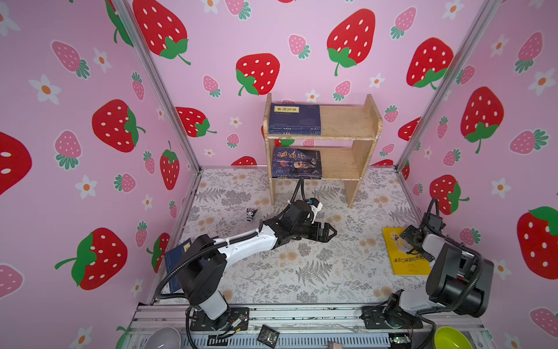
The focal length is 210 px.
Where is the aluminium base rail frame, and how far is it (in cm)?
(337, 325), 74.5 cm
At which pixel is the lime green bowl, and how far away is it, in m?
(445, 337), 0.710 m
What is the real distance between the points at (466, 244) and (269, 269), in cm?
76.3
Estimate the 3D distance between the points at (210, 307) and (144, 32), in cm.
95.3
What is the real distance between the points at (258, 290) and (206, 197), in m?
0.545
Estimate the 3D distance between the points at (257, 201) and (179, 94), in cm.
60.4
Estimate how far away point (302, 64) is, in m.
0.857
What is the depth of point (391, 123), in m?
1.063
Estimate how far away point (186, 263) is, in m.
0.406
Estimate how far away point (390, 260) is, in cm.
88.5
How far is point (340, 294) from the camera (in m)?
0.811
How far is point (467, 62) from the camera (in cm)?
81.6
